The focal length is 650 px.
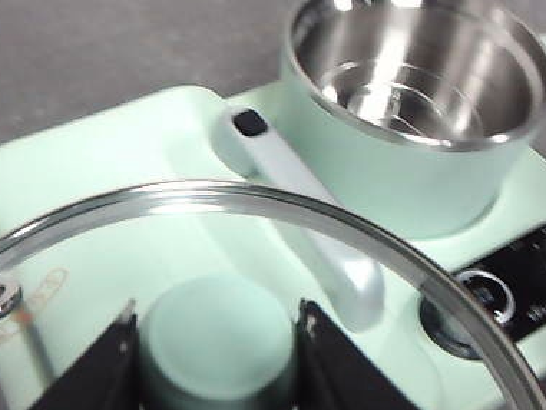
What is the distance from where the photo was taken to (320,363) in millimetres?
99

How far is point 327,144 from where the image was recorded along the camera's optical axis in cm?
37.2

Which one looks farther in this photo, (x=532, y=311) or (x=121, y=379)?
(x=532, y=311)

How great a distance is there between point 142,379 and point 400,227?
0.307m

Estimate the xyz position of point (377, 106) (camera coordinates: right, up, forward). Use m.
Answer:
(0.072, 0.068, 0.453)

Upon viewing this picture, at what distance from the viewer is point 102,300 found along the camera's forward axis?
285 mm

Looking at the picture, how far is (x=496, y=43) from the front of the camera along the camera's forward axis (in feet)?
1.414

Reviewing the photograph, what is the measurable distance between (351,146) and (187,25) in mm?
313

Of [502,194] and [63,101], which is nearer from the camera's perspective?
[502,194]

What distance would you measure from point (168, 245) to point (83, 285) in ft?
0.239

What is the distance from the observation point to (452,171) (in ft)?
1.181

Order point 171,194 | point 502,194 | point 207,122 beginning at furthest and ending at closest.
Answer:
point 502,194 → point 207,122 → point 171,194

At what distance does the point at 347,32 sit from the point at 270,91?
0.073 meters

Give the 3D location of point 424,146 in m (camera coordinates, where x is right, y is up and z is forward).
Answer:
(0.078, 0.030, 0.345)

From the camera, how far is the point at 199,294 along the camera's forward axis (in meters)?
0.115

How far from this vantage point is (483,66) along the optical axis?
439 mm

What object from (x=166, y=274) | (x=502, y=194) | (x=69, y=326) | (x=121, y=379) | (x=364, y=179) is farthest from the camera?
(x=502, y=194)

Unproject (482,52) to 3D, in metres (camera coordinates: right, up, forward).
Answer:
(0.137, 0.101, 0.438)

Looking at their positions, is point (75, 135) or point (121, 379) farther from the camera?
point (75, 135)

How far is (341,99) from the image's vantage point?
1.473 feet

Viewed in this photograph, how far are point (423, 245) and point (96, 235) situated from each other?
0.671 ft

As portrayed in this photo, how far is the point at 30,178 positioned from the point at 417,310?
235 mm

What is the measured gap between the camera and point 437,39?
448 mm
